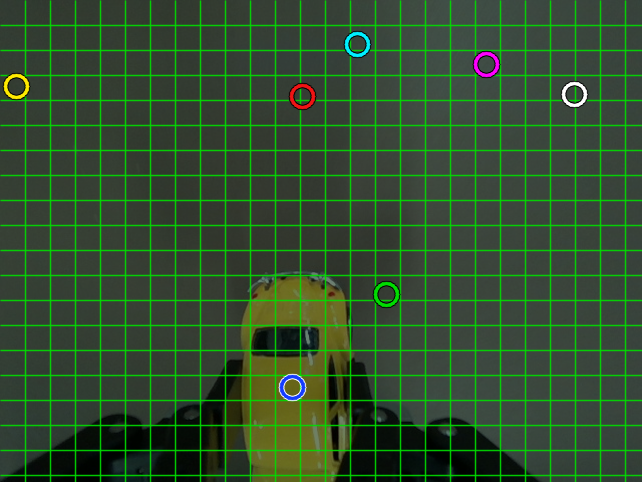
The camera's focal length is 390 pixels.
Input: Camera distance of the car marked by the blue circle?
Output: About 5.7 inches
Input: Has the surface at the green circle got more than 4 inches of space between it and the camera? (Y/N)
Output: Y
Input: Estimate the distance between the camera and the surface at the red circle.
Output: About 7.3 inches
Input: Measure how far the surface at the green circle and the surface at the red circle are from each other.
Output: About 4.0 inches
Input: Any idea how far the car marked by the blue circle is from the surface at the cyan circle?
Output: About 6.0 inches
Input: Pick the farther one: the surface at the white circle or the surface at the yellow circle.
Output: The surface at the yellow circle
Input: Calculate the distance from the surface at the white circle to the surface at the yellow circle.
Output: About 10.8 inches
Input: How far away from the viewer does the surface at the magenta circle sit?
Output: About 6.9 inches
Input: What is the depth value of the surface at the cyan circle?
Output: About 7.1 inches
